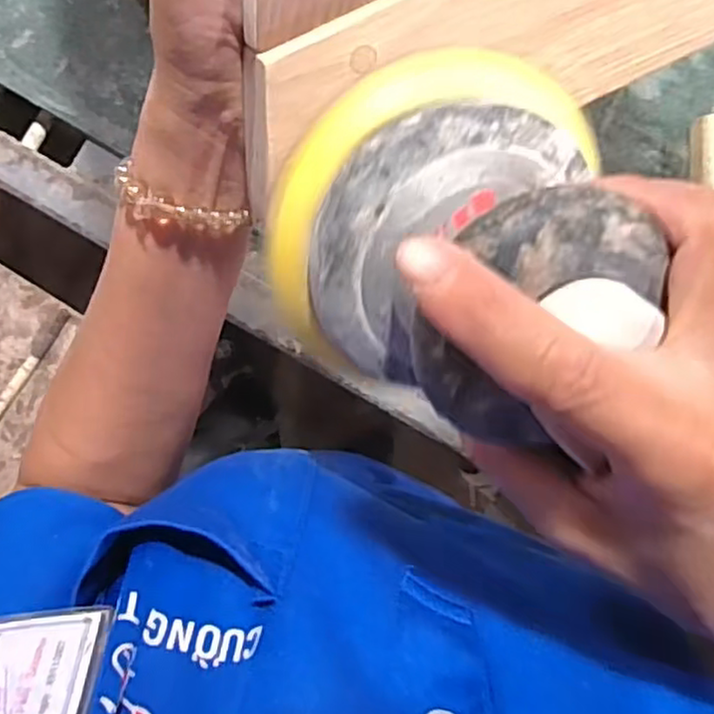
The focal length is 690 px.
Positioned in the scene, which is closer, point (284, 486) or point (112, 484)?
point (284, 486)

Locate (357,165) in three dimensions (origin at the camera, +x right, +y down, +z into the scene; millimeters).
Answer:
(-1, -58, 206)

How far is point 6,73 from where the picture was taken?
59.2 cm

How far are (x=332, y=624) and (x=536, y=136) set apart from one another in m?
0.164

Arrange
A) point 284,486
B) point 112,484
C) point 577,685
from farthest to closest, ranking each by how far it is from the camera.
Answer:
point 112,484 → point 284,486 → point 577,685

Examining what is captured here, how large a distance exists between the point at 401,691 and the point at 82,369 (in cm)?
17.6

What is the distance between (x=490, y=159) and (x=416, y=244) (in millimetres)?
63

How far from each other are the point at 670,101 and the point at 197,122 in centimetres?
54.9

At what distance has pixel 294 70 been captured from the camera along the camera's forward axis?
203mm

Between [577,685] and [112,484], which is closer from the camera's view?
[577,685]

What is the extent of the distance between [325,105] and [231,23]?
0.128ft

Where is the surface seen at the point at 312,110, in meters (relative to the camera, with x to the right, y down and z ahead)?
(-0.015, -0.077, 0.211)

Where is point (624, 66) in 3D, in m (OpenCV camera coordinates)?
(0.089, -0.100, 0.246)

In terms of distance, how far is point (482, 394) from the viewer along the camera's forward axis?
18.4 cm

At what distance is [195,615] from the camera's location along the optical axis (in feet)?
0.736

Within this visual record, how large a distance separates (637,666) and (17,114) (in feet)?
2.159

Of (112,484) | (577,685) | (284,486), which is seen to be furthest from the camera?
(112,484)

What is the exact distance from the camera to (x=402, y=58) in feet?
0.702

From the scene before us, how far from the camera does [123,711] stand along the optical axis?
194 millimetres

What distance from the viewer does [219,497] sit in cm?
25.5

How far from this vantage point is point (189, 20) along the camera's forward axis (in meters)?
0.201

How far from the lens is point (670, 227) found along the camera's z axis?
0.596 feet
